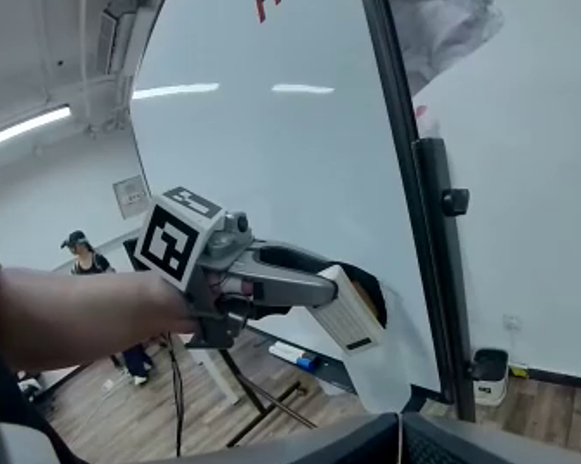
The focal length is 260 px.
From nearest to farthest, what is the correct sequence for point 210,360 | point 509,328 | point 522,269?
point 522,269 < point 509,328 < point 210,360

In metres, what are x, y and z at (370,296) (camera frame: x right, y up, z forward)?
(0.086, -0.072, 0.277)

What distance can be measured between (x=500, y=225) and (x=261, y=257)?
1.02 metres

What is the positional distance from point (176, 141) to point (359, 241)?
2.021ft

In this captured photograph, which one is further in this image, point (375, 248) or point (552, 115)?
point (552, 115)

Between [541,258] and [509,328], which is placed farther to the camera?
[509,328]

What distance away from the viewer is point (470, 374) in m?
0.22

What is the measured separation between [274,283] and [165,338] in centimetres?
16.4

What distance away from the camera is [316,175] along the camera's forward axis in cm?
32.7

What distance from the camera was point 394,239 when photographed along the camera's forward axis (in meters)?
0.26

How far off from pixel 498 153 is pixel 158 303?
1.10m

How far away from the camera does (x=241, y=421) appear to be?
1513 mm

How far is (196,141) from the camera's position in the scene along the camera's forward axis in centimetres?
59.8

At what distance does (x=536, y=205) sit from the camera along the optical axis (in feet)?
2.30

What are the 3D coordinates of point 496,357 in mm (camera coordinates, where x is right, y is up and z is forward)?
(963, -595, 889)

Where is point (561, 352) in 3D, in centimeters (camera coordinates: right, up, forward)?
(119.6, -51.7, 67.1)

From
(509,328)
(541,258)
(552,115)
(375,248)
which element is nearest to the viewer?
(375,248)

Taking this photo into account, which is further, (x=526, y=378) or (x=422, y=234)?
(x=526, y=378)

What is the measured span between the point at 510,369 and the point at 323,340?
1.24 meters

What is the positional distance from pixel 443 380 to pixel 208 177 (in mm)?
581

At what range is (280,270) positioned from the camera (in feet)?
0.85

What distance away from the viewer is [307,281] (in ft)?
0.81

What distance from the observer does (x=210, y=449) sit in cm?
138.8
